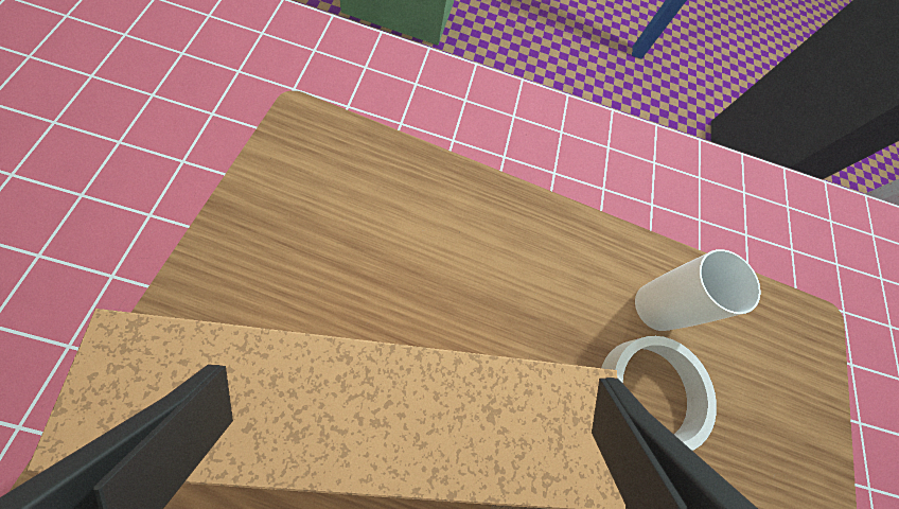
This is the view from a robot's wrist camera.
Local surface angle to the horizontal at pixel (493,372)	0°
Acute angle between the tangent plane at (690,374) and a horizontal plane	90°
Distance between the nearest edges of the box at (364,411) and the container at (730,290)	5.3 inches
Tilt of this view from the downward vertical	23°
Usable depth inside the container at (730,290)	3.2 inches
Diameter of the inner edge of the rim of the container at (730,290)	1.9 inches
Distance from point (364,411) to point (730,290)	12.4 inches
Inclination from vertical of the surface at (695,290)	0°
